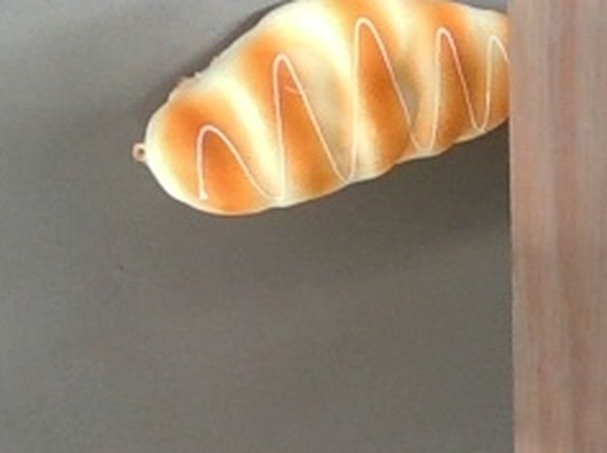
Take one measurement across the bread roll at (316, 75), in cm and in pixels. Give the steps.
True size ≈ 6.0 cm
Edge pixels: (290, 4), (356, 182)
Size in pixels = √((356 - 290)² + (182 - 4)²) = 190 px
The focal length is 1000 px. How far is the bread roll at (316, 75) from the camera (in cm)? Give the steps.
Depth = focal length × true size / size in pixels = 1000 × 6.0 / 190 = 31.6 cm
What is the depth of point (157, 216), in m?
0.340
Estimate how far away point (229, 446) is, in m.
0.378
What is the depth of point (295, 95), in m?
0.305
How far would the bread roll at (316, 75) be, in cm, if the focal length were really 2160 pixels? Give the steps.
Depth = focal length × true size / size in pixels = 2160 × 6.0 / 190 = 68.2 cm
